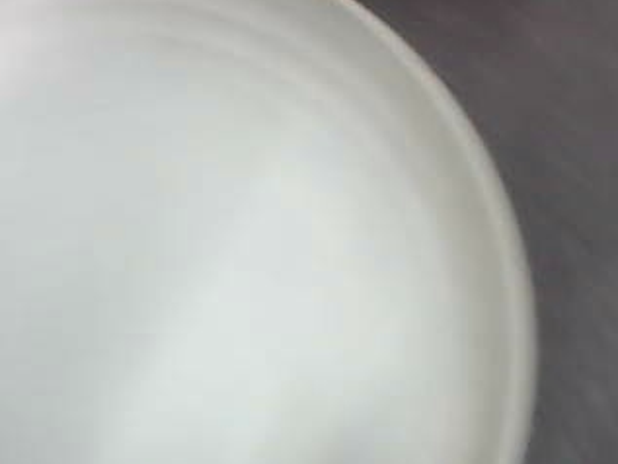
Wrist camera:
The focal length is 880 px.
For this image, determine the depth of the point at (227, 264).
about 23.4 centimetres

Tell me the distance from the viewpoint to the point at (131, 28).
about 25.2 centimetres

I want to know how far the point at (342, 367) is from the camera.
about 22.5 centimetres

